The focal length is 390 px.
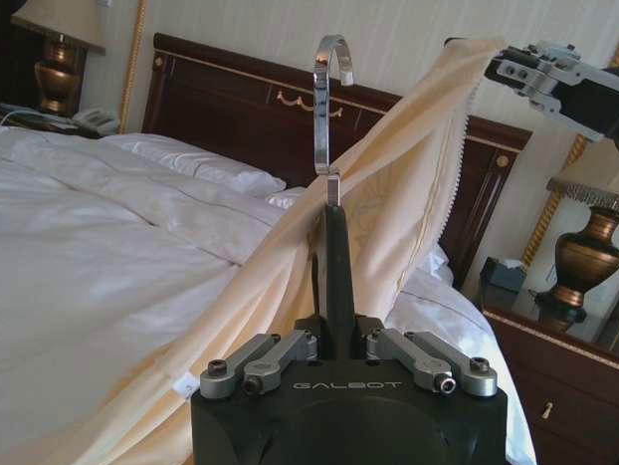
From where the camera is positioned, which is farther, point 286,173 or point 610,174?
point 286,173

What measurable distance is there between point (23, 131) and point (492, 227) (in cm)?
186.2

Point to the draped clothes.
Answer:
[402,205]

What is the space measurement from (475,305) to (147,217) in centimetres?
115.5

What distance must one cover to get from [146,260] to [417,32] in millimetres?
1565

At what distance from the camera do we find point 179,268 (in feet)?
2.60

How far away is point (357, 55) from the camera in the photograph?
72.98 inches

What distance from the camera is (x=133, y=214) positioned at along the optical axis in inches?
39.73

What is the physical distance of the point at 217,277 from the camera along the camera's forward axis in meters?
0.80

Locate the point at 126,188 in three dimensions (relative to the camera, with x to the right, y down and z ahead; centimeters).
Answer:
(-49.7, -11.9, 107.0)

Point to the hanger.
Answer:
(321, 121)

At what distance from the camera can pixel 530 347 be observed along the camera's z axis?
1222 millimetres

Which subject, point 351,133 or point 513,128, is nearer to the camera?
point 513,128

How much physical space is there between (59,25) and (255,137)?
46.14 inches

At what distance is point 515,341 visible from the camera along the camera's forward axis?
1.24 metres

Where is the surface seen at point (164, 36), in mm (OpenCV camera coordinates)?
(-783, -1062, 2124)

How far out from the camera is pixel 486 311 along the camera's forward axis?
4.146ft

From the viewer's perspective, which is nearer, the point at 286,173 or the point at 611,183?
the point at 611,183

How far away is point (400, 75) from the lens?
1.78 meters
